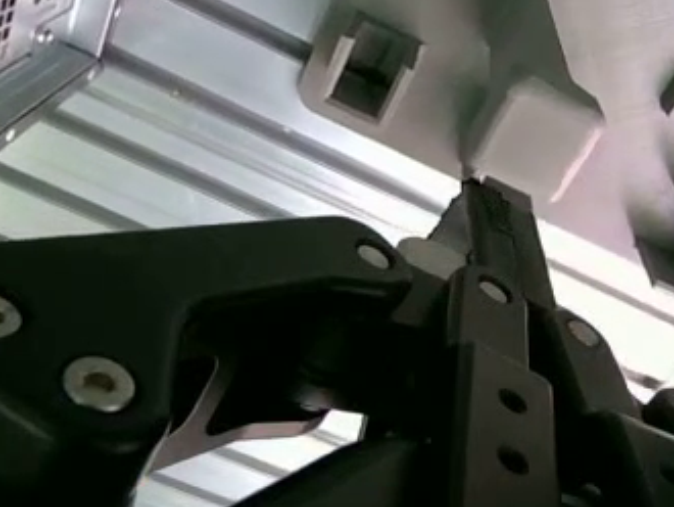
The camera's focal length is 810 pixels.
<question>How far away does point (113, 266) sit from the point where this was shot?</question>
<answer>94mm</answer>
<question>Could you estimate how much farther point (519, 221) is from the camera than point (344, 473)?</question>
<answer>74mm</answer>
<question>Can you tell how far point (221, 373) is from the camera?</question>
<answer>106mm</answer>
